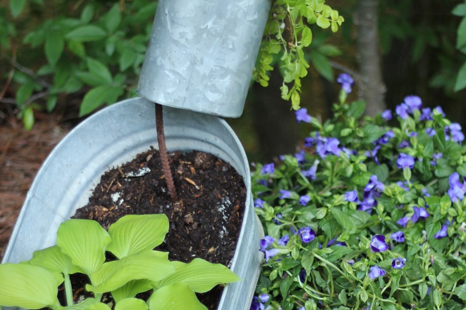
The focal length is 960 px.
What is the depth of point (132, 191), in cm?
193.5
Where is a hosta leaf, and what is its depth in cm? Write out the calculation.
Pixel: (129, 271)
Opposite edges: (87, 283), (167, 260)
Apparent span = sqrt((167 - 87)**2 + (283 - 260)**2) = 83 px
Real span ~ 14.3 cm
Depth = focal length * real span / apparent span = 960 * 14.3 / 83 = 165.4 cm
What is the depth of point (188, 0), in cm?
172.9
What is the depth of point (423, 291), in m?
1.811
